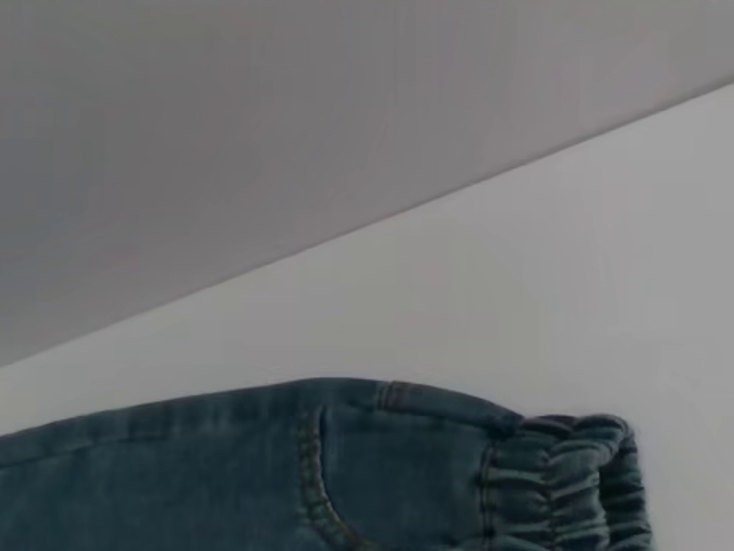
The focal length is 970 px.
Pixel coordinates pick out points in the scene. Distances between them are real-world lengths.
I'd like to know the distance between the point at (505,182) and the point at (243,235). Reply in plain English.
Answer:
Straight line: 13.4 centimetres.
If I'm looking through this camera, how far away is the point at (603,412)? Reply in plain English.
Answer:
It's roughly 37.7 centimetres from the lens.
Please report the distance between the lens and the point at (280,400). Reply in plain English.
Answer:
It's 42.9 centimetres away.
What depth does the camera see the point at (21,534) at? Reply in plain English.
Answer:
About 44.2 centimetres from the camera.
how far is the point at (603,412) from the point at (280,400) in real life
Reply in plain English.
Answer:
About 14.0 centimetres apart.
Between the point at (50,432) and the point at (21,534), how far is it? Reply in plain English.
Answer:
Close to 5.3 centimetres.
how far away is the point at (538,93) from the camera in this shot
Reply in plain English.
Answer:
That's 45.5 centimetres.
